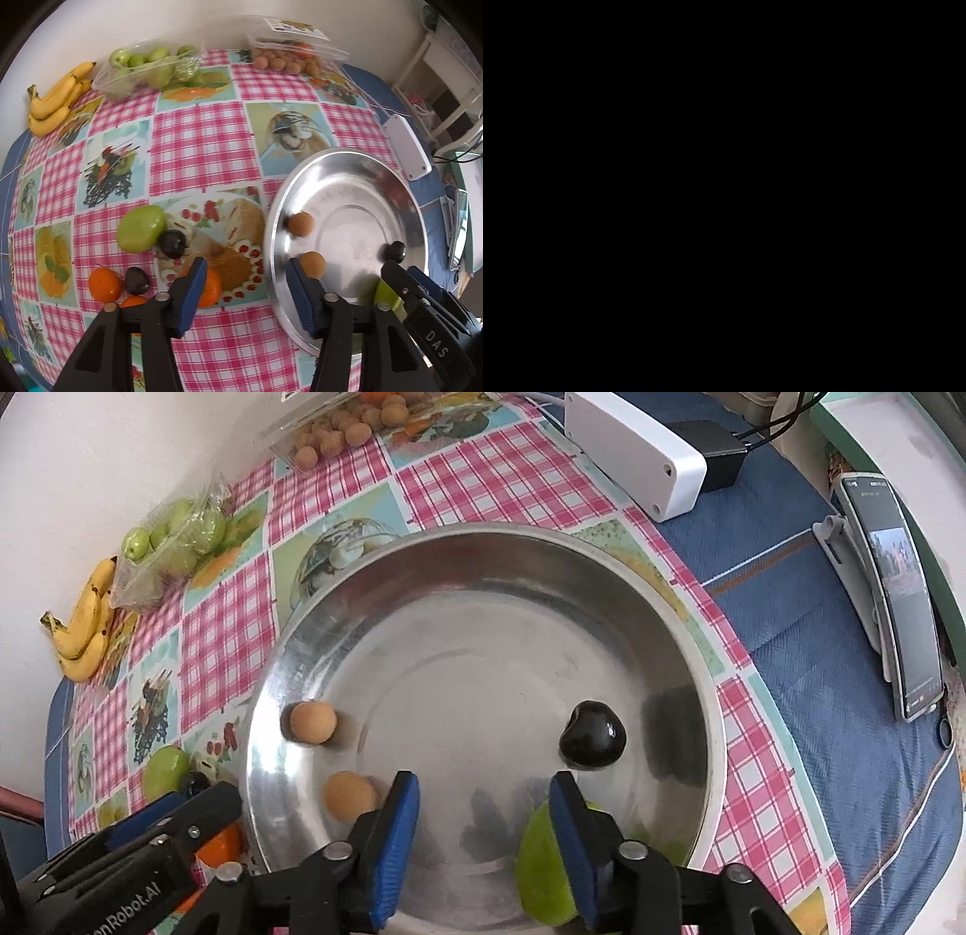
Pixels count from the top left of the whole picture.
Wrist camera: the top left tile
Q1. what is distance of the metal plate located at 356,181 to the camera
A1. 20.4 centimetres

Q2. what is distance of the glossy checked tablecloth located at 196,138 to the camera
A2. 20.7 centimetres

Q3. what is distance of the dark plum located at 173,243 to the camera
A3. 15.5 centimetres

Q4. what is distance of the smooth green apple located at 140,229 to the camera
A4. 14.4 centimetres

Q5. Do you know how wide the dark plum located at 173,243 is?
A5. 2.8 centimetres

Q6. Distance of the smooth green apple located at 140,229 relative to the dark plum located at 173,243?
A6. 3.2 centimetres

